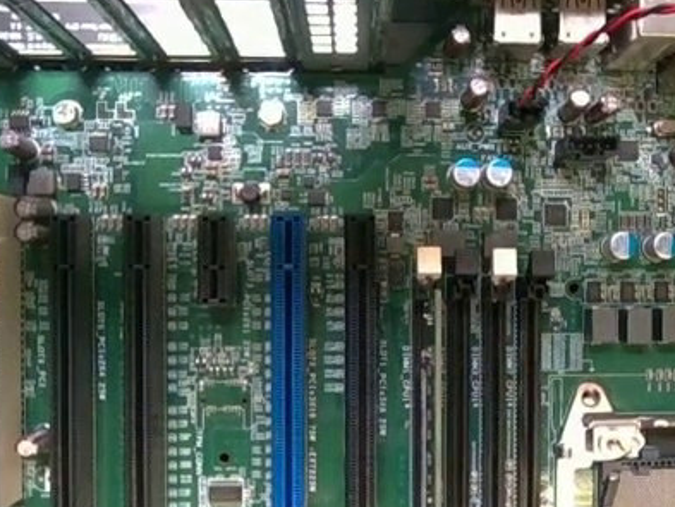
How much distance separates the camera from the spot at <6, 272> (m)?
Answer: 0.190 metres
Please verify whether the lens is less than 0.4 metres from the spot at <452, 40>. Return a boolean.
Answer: True
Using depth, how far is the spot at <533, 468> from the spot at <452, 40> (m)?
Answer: 0.125 metres
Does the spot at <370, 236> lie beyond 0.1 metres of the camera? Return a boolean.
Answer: True
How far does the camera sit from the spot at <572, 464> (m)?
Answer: 0.191 metres
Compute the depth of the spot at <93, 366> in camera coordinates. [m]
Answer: 0.197 metres
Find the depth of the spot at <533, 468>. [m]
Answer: 0.191 metres
